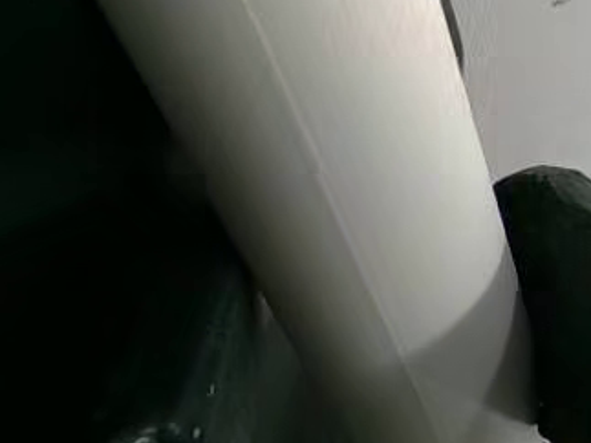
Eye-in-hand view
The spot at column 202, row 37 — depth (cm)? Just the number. 6.2
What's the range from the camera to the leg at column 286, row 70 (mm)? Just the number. 62
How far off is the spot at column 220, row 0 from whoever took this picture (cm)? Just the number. 6.0
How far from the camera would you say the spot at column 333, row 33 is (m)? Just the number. 0.061
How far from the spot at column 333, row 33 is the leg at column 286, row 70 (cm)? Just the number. 0.5
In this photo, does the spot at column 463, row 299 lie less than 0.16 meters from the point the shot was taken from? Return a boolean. true
